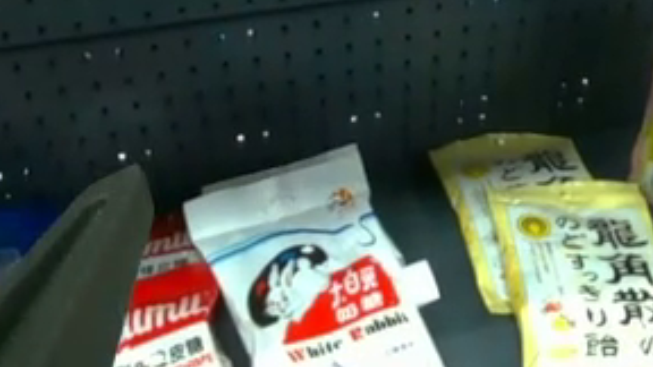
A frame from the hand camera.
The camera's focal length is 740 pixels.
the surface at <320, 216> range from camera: 57.2 centimeters
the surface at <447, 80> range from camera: 64.9 centimeters
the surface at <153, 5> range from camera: 56.2 centimeters
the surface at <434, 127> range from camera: 67.5 centimeters
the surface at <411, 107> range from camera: 65.8 centimeters
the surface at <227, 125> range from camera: 63.4 centimeters
